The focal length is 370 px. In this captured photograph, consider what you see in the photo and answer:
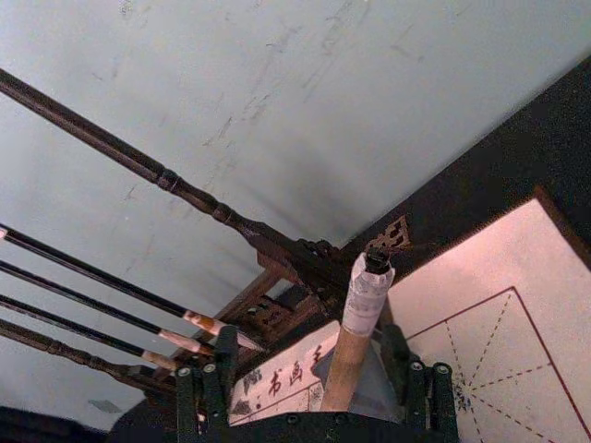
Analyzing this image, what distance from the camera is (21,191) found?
0.384 metres

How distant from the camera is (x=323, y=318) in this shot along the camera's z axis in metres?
0.368

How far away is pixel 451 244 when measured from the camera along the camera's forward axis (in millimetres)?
283

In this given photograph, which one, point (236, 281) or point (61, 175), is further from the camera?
point (236, 281)

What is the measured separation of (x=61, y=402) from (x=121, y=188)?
0.667 m

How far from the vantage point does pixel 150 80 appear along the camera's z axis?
299 millimetres

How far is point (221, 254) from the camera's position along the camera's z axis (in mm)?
439

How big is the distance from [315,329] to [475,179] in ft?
0.674

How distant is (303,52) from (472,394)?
26.2 centimetres

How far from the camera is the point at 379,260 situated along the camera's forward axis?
140 mm

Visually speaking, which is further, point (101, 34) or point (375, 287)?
point (101, 34)

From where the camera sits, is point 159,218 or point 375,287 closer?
point 375,287

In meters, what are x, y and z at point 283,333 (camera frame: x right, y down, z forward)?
(-0.009, 0.098, 0.318)

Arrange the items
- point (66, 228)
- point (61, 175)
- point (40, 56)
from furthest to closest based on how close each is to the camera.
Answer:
1. point (66, 228)
2. point (61, 175)
3. point (40, 56)

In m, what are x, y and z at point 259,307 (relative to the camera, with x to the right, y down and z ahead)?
(-0.028, 0.072, 0.305)

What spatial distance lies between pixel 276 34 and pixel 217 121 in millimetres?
90

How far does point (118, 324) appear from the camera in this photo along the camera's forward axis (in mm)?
557

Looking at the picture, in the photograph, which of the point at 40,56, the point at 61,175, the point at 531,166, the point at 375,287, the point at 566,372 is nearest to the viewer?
the point at 375,287

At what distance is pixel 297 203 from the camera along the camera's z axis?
38.1cm

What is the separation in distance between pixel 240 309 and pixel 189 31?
222 millimetres

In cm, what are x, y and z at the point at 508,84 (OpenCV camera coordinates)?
(17.3, -11.1, 29.0)

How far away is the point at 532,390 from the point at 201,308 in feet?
1.373

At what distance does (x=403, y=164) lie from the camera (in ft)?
1.130
